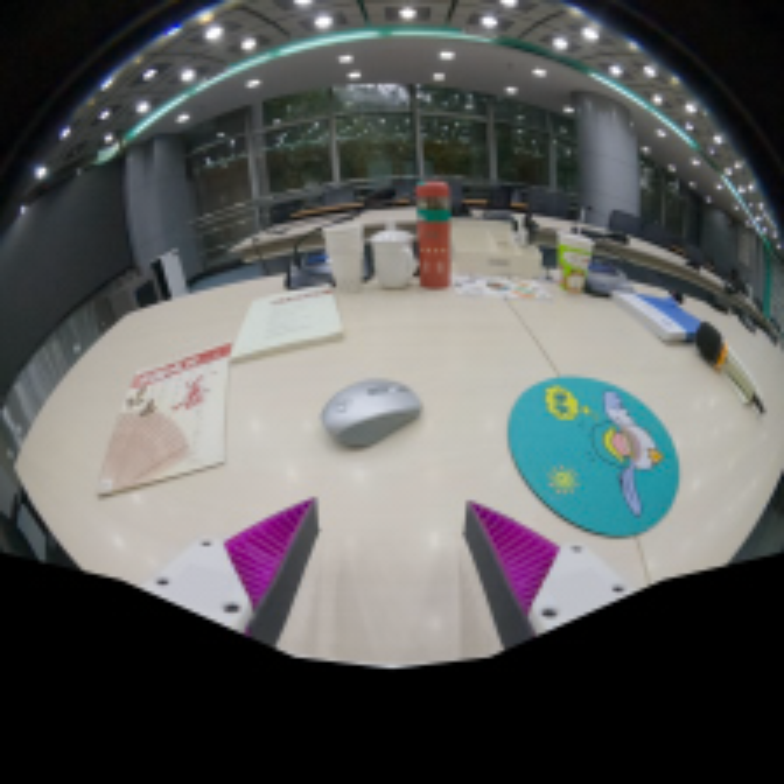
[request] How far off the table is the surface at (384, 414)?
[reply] approx. 2.7 cm
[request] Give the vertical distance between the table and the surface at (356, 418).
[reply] approx. 3.0 cm
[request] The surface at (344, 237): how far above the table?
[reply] approx. 12.0 cm
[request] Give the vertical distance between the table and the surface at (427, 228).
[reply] approx. 12.6 cm
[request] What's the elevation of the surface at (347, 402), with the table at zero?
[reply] approx. 3.4 cm
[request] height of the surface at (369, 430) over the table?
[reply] approx. 1.7 cm
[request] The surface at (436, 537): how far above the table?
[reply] approx. 0.0 cm
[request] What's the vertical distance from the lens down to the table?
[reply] approx. 21.7 cm
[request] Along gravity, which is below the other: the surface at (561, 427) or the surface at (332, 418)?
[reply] the surface at (561, 427)
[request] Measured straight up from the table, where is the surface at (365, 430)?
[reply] approx. 1.8 cm
